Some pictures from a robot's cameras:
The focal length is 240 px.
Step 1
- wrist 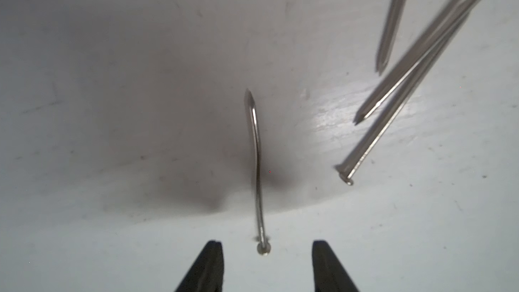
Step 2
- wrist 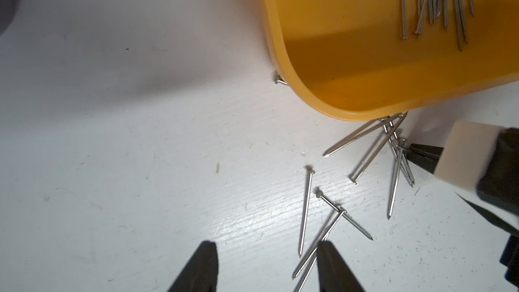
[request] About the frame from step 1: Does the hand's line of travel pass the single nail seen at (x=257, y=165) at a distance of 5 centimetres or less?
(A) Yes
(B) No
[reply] A
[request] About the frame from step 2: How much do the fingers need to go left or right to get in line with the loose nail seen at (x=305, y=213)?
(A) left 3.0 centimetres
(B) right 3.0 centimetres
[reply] B
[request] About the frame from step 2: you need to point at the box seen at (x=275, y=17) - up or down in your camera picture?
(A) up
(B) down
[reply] A
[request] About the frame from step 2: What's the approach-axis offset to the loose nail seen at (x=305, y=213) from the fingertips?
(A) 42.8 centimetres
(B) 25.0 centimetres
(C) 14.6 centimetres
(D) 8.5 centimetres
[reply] D
